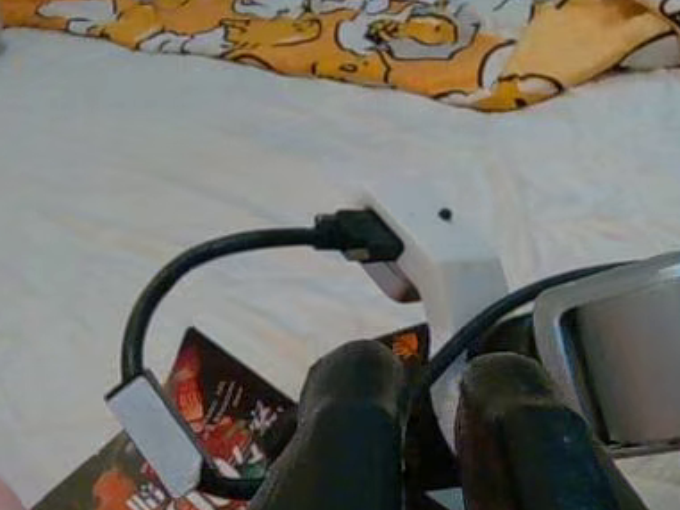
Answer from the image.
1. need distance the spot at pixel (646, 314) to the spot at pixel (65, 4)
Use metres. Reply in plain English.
Around 1.217 m.
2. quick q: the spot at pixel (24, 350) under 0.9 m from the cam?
Yes
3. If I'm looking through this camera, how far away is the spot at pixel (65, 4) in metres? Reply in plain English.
Maybe 1.217 m.
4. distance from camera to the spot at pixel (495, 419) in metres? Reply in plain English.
Its depth is about 0.077 m.
